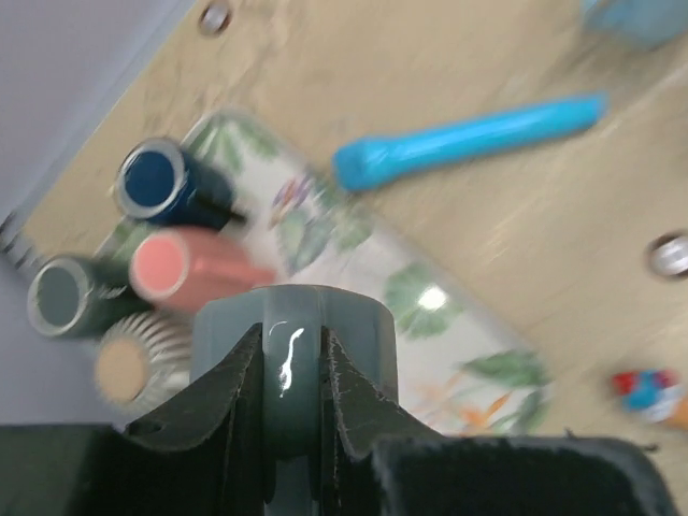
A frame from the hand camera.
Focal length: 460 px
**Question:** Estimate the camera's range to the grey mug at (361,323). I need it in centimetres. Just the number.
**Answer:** 14.6

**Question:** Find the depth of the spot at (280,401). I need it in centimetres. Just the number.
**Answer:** 11.9

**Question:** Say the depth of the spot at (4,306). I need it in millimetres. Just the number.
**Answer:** 536

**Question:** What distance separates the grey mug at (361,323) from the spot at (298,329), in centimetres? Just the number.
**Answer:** 2.3

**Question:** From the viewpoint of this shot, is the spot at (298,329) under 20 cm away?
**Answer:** Yep.

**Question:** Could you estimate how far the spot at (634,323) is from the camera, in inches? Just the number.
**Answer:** 15.6

